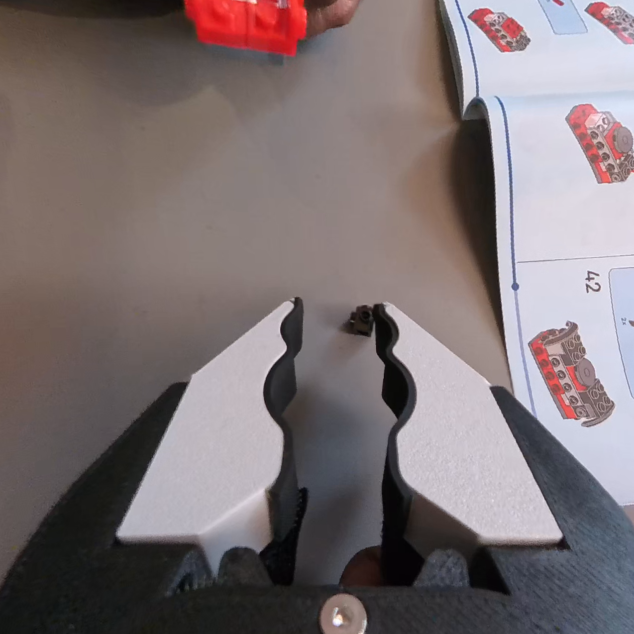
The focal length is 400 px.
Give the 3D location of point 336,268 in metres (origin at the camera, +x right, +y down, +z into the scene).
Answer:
(0.010, -0.020, 0.179)

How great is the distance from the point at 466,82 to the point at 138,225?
170mm

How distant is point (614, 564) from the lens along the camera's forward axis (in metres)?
0.055

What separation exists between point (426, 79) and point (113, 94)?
15.9 cm

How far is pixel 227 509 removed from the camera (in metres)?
0.066

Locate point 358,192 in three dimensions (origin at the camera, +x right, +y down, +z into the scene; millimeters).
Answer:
(21, -57, 192)

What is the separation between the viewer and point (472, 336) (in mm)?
165

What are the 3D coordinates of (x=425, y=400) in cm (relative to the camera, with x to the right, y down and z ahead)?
(2.5, 2.0, 8.9)

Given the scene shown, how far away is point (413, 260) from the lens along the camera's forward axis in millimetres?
178

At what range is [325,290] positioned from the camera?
0.577 ft

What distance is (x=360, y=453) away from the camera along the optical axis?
5.95 inches

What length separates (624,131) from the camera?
165mm

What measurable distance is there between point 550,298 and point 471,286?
0.033m

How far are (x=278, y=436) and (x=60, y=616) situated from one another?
0.041 meters

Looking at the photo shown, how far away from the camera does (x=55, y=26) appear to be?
23.7cm

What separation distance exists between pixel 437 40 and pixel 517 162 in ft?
0.332

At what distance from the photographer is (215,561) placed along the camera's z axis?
0.063 metres
